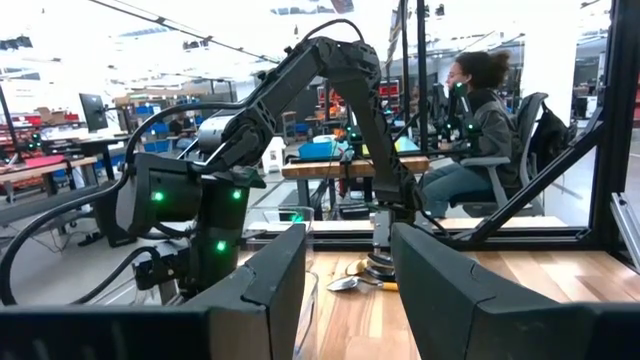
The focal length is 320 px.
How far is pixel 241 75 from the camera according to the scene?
516.2 centimetres

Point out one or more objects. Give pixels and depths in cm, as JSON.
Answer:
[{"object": "seated person", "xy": [480, 120], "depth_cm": 164.7}]

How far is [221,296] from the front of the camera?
0.198ft

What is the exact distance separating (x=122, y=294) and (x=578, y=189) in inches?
151.07

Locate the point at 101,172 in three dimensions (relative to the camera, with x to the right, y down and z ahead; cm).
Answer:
(-266.7, -12.2, 388.2)

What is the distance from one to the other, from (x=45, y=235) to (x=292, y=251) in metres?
4.45

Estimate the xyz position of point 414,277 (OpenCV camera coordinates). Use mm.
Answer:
(25, 25, 86)

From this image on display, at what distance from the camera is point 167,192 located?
31.2 centimetres

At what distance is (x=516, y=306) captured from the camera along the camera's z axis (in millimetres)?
57

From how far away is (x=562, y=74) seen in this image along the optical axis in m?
4.21

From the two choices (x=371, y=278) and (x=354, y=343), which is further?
(x=371, y=278)

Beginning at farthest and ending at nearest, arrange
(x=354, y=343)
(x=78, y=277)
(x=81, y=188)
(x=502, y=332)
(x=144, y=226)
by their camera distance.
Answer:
(x=81, y=188) > (x=78, y=277) > (x=354, y=343) > (x=144, y=226) > (x=502, y=332)

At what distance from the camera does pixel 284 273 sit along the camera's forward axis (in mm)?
71

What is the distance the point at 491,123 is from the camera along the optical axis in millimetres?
1617

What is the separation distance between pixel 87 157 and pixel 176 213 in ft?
12.77

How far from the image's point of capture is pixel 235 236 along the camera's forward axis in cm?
36.8

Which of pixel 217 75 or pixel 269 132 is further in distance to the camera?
pixel 217 75

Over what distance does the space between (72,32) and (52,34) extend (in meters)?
0.23
